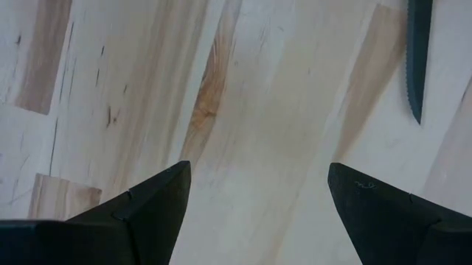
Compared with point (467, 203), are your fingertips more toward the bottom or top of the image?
Top

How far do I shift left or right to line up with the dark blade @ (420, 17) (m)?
right: 0.110

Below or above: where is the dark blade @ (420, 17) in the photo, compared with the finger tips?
Above

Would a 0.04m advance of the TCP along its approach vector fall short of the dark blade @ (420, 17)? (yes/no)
Yes

